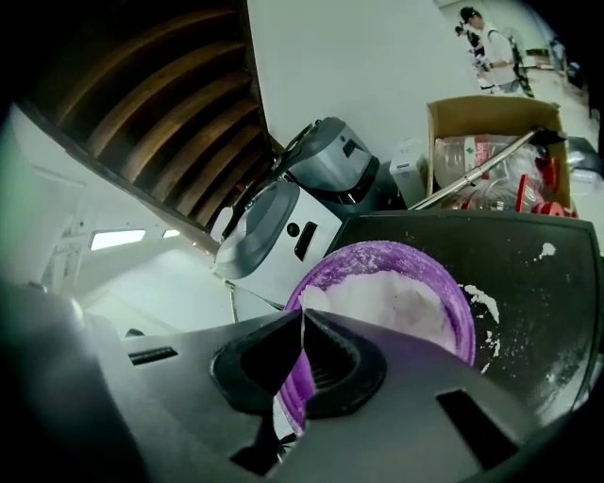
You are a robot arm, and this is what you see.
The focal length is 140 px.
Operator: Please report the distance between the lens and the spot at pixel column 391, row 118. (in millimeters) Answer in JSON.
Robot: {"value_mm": 646}
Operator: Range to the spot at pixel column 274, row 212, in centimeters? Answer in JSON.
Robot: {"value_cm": 50.3}
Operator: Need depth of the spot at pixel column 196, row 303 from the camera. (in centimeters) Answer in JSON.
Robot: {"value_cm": 230.3}
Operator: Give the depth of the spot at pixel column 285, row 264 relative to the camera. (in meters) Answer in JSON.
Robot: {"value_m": 0.508}
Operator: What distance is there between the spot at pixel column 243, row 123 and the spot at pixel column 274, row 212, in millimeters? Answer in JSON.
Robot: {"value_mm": 1301}
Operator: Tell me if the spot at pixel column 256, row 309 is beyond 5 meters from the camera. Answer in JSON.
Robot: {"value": false}
